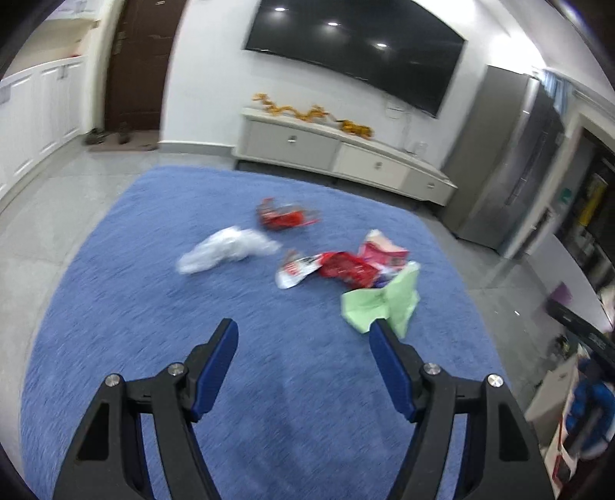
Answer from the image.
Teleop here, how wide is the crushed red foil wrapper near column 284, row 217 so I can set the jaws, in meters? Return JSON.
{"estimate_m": 0.032}
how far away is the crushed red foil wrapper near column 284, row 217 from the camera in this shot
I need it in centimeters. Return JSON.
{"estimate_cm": 28.9}
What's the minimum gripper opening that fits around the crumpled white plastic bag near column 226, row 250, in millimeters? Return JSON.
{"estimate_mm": 34}
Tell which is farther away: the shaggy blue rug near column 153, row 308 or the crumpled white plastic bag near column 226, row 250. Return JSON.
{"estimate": "crumpled white plastic bag"}
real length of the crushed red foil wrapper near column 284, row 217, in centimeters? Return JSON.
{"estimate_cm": 7.2}
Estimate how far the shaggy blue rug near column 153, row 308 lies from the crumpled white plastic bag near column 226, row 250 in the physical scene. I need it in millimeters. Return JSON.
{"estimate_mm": 96}
